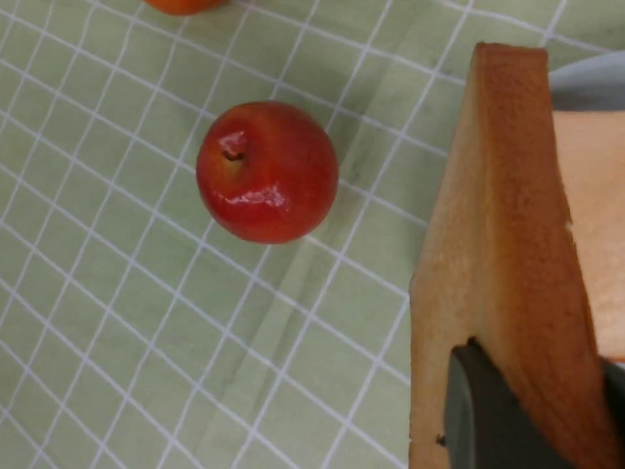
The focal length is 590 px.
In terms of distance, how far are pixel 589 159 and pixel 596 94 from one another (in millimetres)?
52

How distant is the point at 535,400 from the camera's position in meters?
0.093

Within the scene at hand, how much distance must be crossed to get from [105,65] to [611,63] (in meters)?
0.360

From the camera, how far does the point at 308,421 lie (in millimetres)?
345

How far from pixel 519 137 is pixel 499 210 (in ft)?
0.069

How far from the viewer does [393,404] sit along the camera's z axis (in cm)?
32.5

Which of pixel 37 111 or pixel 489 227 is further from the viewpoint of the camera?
pixel 37 111

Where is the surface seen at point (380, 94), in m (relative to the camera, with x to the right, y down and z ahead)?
(0.041, -0.085, 0.363)

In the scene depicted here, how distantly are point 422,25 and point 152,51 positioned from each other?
0.209 m

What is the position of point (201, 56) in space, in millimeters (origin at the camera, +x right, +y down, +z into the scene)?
(-81, -129, 429)

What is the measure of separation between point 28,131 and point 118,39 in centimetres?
11.5

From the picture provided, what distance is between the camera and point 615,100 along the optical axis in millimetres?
301

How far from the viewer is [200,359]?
38.5 cm

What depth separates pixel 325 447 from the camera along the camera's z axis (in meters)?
0.338

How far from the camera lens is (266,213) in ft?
1.023

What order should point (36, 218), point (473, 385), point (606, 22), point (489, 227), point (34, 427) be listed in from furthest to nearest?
point (36, 218)
point (34, 427)
point (606, 22)
point (489, 227)
point (473, 385)

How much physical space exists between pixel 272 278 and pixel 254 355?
50mm

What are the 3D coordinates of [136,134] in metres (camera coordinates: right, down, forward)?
(-0.134, -0.076, 0.444)

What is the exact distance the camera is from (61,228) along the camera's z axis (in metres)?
0.463

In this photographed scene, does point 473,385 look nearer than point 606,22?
Yes

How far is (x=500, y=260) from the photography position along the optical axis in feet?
0.386

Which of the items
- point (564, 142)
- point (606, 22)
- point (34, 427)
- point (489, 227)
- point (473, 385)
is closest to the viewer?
point (473, 385)

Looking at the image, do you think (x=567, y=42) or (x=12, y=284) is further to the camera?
(x=12, y=284)
